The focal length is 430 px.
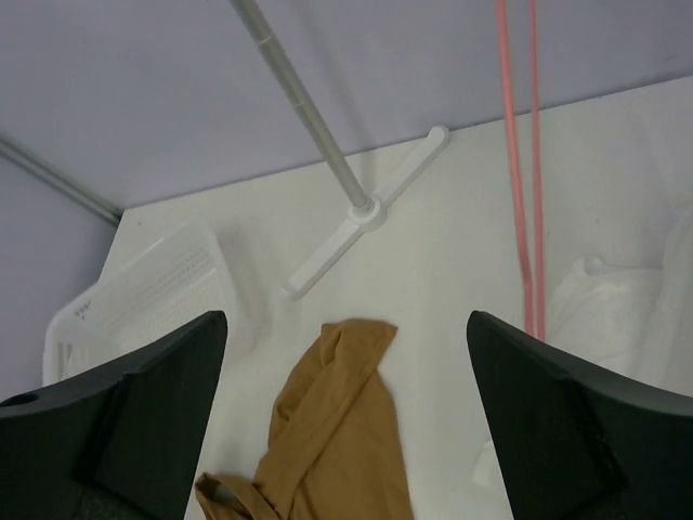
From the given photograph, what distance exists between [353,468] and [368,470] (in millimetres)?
19

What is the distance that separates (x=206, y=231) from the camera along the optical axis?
26.67 inches

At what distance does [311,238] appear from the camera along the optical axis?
71.9cm

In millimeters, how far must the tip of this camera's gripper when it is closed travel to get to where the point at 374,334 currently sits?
433

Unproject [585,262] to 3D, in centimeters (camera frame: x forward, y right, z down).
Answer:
(51.4, 28.6, -0.2)

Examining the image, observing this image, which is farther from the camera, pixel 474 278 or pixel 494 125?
pixel 494 125

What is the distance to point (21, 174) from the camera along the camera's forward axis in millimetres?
822

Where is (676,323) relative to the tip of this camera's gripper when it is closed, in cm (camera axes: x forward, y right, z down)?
(19.0, 26.5, 2.8)

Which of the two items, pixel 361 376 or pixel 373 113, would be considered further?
pixel 373 113

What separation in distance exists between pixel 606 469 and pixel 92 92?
0.827 metres

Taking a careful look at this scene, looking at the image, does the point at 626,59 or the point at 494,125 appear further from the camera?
the point at 494,125

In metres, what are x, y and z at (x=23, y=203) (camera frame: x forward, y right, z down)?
(0.822, -0.642, -0.121)

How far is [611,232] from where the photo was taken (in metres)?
0.530

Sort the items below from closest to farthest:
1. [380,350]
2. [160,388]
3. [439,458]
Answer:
[160,388], [439,458], [380,350]

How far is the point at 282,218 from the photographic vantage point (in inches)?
30.25

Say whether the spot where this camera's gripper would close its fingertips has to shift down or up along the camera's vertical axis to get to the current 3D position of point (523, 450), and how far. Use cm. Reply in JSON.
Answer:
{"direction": "down", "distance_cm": 2.6}

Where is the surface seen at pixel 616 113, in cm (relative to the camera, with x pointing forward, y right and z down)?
(60.1, 38.1, -21.7)

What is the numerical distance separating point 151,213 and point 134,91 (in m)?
0.325

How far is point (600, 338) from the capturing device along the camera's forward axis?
47.7cm

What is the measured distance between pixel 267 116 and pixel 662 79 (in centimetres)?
59.3

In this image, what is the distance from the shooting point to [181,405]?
11.0 cm

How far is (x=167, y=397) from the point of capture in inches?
4.00

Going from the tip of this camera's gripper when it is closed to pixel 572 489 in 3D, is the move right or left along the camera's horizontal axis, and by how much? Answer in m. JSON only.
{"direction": "right", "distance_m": 0.044}

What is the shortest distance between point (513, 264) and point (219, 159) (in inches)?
22.38

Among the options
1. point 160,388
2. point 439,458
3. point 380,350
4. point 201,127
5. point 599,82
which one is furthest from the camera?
point 201,127

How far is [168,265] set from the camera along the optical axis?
29.20 inches

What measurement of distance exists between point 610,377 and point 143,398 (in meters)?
0.099
